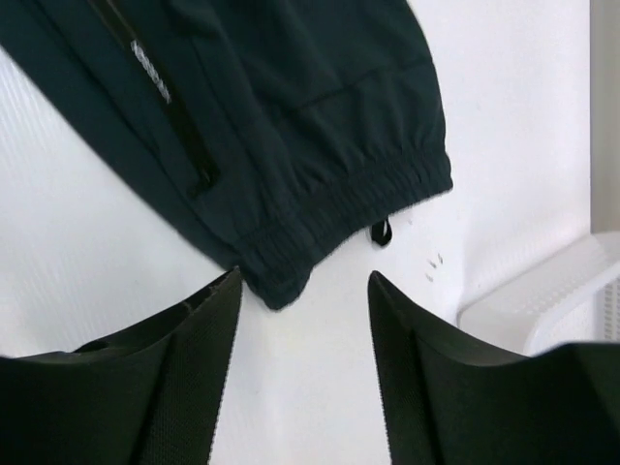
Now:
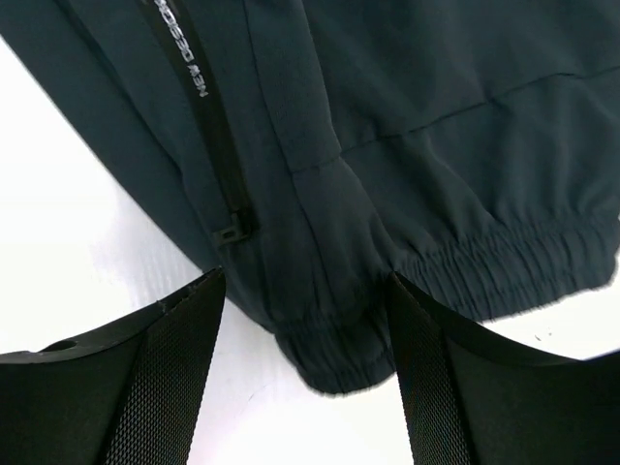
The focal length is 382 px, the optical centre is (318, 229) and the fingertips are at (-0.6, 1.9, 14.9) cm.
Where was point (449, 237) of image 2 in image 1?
[341, 172]
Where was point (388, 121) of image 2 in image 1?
[287, 103]
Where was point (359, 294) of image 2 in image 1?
[292, 203]
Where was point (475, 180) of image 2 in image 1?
[349, 134]
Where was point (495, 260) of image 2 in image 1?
[373, 181]
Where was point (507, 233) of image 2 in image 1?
[376, 165]
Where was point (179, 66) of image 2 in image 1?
[150, 85]
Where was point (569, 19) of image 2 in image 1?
[381, 36]
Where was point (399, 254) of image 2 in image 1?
[313, 182]
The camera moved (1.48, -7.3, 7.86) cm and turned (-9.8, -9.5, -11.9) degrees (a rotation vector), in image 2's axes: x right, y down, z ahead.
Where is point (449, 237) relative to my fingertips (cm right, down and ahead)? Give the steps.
Same point in image 1: (341, 172)
Lens distortion: small
With the camera's turn undone = (341, 172) rotated by (9.8, 9.5, 11.9) degrees = (427, 114)
Parallax in y = 114 - 237 = -123 px
Pixels from centre = 114 - 229 = -115 px
Depth = (focal length * move down - pixels from centre * move ahead) / parallax = (382 * (-7.3) - (-115) * 7.86) / (-123) = (-2788.6 - (-903.9)) / (-123) = -1884.7 / (-123) = 15.3 cm
Right of the camera = (x - centre x) * depth / focal length = (449 - 318) * 15.3 / 382 = 5.2 cm
Down from the camera = (y - centre y) * depth / focal length = (237 - 229) * 15.3 / 382 = 0.3 cm
From the fingertips = (right, down, depth) - fingertips = (5.2, 0.3, 15.3) - (-0.6, 1.9, 14.9) = (5.8, -1.6, 0.4) cm
Between the fingers? no
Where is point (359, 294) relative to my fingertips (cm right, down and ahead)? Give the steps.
Same point in image 1: (292, 203)
Lens distortion: small
With the camera's turn undone = (292, 203) rotated by (9.8, 9.5, 11.9) degrees = (368, 138)
Parallax in y = 138 - 294 = -156 px
Pixels from centre = 138 - 229 = -91 px
Depth = (focal length * move down - pixels from centre * move ahead) / parallax = (382 * (-7.3) - (-91) * 7.86) / (-156) = (-2788.6 - (-715.26)) / (-156) = -2073.34 / (-156) = 13.3 cm
Right of the camera = (x - centre x) * depth / focal length = (359 - 318) * 13.3 / 382 = 1.4 cm
Down from the camera = (y - centre y) * depth / focal length = (294 - 229) * 13.3 / 382 = 2.3 cm
From the fingertips = (right, down, depth) - fingertips = (1.4, 2.3, 13.3) - (-0.6, 1.9, 14.9) = (2.0, 0.4, -1.6) cm
Between the fingers? maybe
